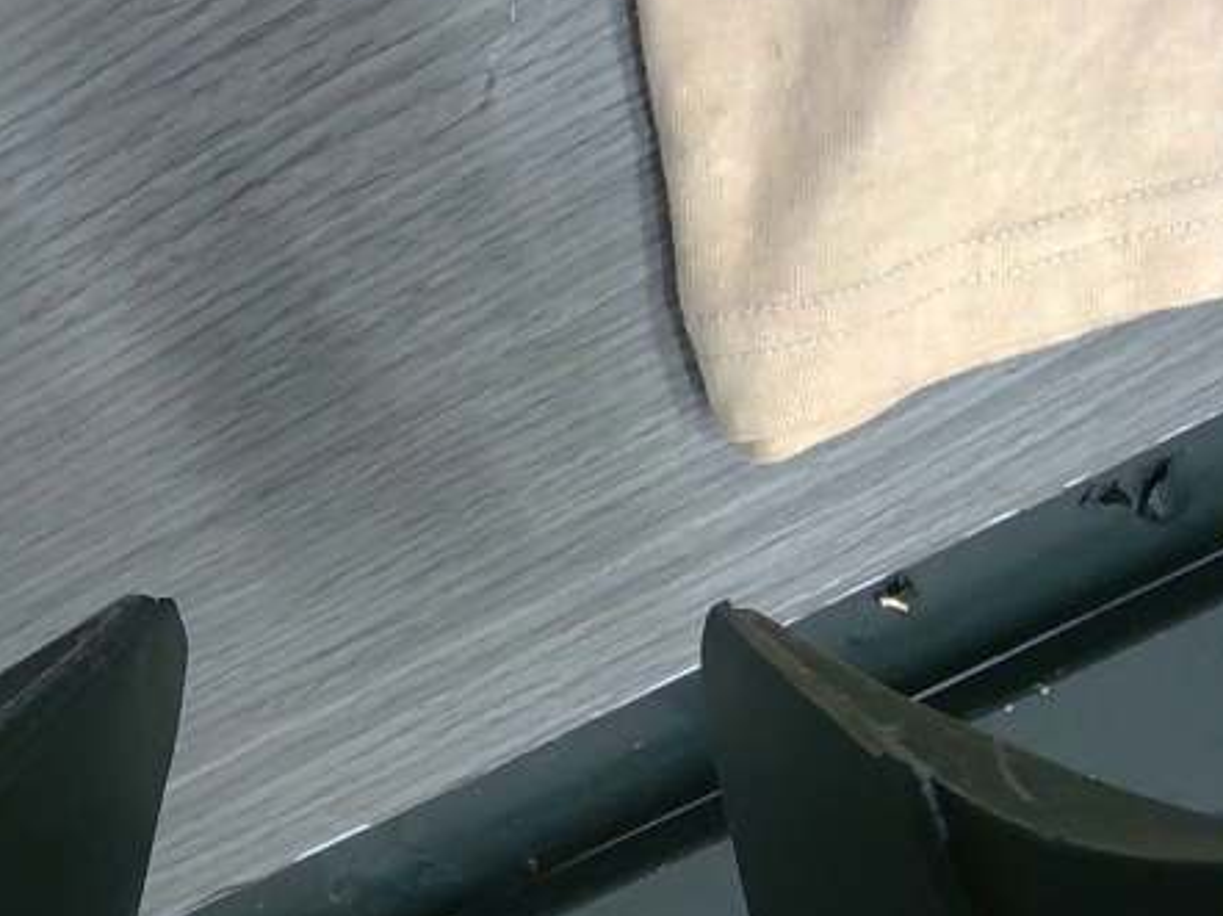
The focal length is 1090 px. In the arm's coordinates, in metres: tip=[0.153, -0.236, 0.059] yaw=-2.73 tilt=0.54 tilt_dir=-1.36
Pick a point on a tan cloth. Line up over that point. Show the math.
Tan cloth: at (1000, 84)
Where the gripper would land: (411, 502)
Offset right in the picture ≈ 0.092 m
Offset up in the picture ≈ 0.071 m
Picture right, in the arm's axes = (cos(yaw), sin(yaw)) = (cos(-2.73), sin(-2.73)) = (-0.916, -0.400)
Picture up, in the arm's axes = (-sin(yaw), cos(yaw)) = (0.400, -0.916)
Move = offset right × picture right + offset up × picture up = 0.092 × (-0.916, -0.400) + 0.071 × (0.400, -0.916) = (-0.056, -0.102) m
New position = tip + move = (0.153, -0.236) + (-0.056, -0.102) = (0.097, -0.338) m
Distance to move = √((-0.056)² + (-0.102)²) = 0.116 m
Lined up already (within 0.02 m)? 0.116 ≥ 0.02, so no
